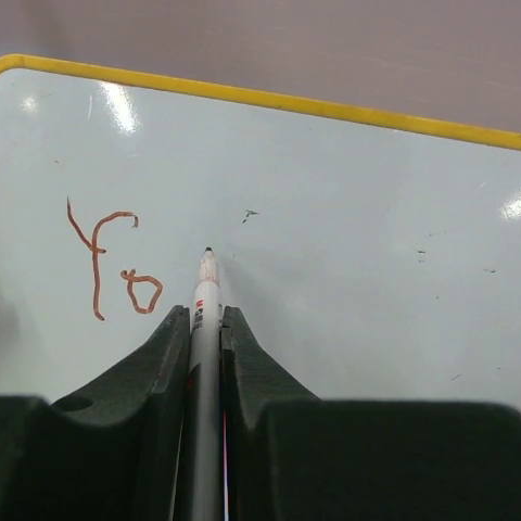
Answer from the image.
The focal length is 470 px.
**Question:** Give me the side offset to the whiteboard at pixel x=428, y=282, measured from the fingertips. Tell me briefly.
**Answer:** Just about 3.5 inches to the right.

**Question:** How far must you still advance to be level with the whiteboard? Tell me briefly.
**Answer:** Approx. 1.4 inches.

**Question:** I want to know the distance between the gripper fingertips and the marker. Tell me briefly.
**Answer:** Distance is 2.6 inches.

